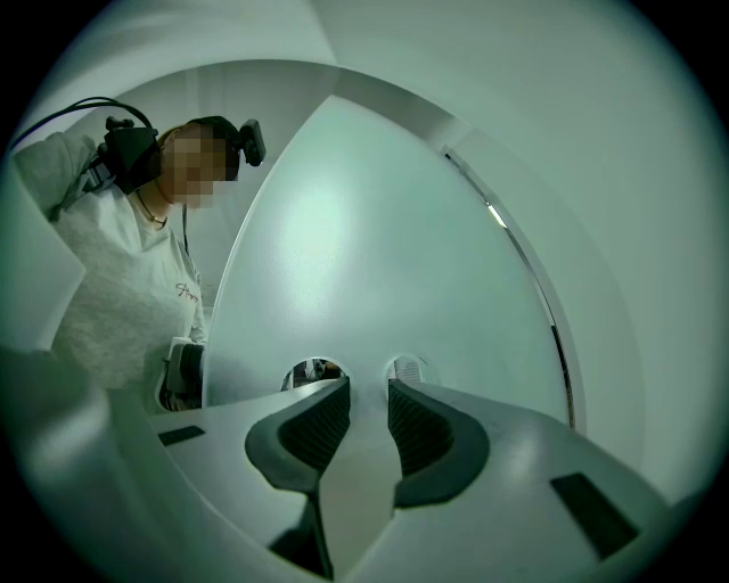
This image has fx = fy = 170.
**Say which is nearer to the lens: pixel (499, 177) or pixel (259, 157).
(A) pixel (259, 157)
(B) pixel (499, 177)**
(A) pixel (259, 157)

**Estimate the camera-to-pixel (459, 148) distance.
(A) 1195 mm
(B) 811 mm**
(B) 811 mm

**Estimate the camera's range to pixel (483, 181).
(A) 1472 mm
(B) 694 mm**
(B) 694 mm

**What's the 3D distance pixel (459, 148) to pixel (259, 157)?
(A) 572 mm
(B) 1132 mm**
(B) 1132 mm

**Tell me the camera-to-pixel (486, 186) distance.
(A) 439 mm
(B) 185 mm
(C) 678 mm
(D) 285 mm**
(C) 678 mm

